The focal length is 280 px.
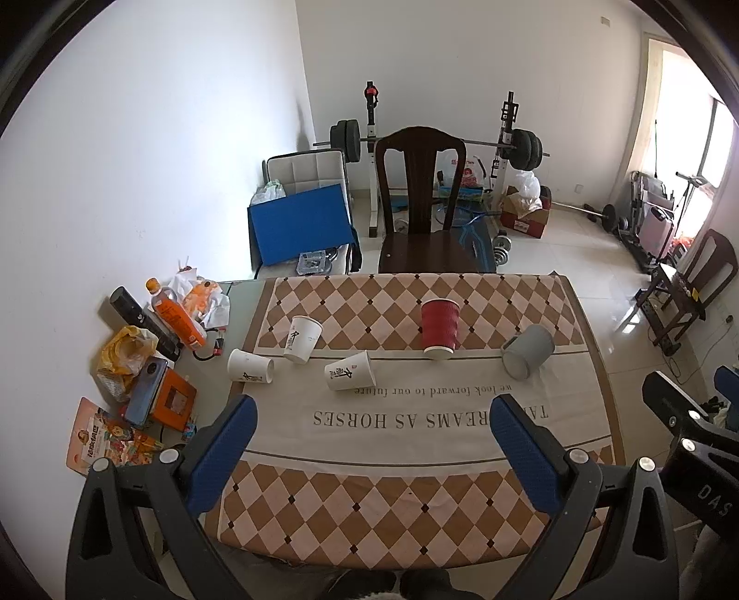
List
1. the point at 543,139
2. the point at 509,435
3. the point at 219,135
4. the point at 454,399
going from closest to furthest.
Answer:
the point at 509,435
the point at 454,399
the point at 219,135
the point at 543,139

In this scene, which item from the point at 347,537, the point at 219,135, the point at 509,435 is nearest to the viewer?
the point at 509,435

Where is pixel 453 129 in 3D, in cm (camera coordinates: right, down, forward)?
(66.5, -148.8, 188.4)

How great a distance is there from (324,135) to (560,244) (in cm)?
217.3

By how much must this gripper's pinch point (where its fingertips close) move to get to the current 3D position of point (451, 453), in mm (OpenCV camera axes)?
(149, 228, 340)

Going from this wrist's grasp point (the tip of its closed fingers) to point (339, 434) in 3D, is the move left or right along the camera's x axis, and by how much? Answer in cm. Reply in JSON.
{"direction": "left", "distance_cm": 6.2}

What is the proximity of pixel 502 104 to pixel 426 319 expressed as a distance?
85.61 inches

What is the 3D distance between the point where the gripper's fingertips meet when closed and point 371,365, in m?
0.446

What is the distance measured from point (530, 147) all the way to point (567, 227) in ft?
3.268

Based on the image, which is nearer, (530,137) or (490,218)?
(530,137)

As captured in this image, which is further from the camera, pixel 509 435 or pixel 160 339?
pixel 160 339

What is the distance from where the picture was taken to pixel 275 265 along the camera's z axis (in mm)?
1265

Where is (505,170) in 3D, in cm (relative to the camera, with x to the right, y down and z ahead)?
(108.1, -114.7, 188.5)

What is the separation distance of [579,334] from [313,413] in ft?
2.238

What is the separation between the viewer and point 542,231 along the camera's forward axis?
6.320 ft

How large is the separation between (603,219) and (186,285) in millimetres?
3369

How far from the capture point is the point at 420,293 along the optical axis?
71.8 cm

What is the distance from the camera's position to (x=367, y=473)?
459mm

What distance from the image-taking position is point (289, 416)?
1.763 ft

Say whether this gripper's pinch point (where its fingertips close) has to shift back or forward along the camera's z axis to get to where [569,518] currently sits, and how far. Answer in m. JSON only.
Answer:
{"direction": "back", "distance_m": 0.086}

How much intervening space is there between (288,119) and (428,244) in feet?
3.953

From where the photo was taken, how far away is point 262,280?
78.9 cm

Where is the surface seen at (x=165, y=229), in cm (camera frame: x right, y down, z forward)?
(-58.1, -23.7, 62.1)

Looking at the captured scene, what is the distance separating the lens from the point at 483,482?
42.6 centimetres

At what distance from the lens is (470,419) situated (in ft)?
1.667

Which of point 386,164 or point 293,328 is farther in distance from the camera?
point 386,164

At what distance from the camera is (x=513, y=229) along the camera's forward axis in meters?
2.058
